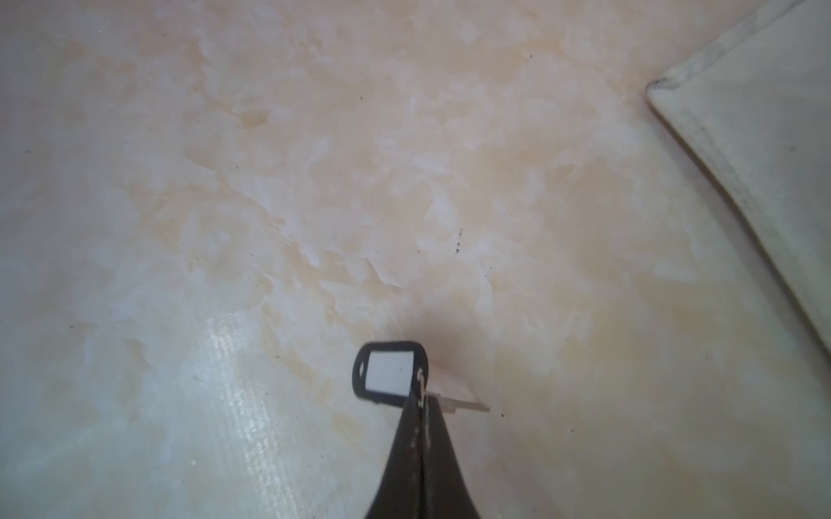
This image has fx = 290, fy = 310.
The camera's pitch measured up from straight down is 17 degrees.
